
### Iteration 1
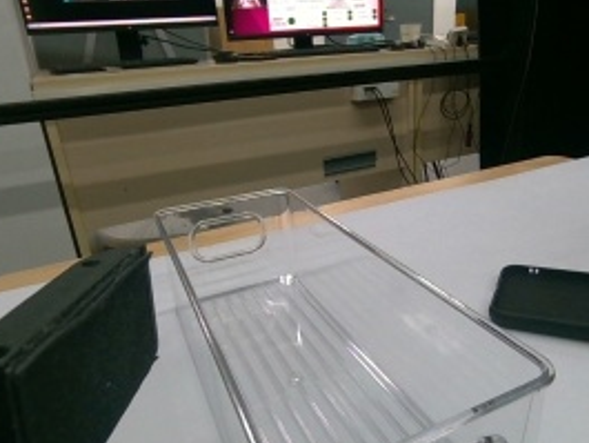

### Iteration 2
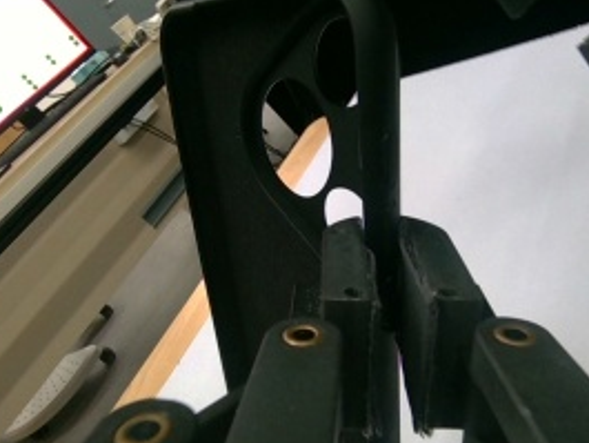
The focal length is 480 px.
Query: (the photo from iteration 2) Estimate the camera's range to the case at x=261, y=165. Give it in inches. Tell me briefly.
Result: 5.6 in from the camera.
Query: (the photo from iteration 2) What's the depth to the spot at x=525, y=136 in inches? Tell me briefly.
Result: 14.8 in.
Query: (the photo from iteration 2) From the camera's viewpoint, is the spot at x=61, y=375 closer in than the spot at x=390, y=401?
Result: No.
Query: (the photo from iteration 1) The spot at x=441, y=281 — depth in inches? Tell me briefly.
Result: Depth: 14.2 in.
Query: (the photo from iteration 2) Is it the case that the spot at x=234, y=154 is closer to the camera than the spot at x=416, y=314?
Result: No.
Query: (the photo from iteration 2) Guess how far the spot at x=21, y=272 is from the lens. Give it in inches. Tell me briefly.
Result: It's about 52.0 in away.
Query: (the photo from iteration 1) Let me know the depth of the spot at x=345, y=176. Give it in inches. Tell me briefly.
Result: 68.8 in from the camera.
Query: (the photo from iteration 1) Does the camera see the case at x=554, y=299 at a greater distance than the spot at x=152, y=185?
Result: No.
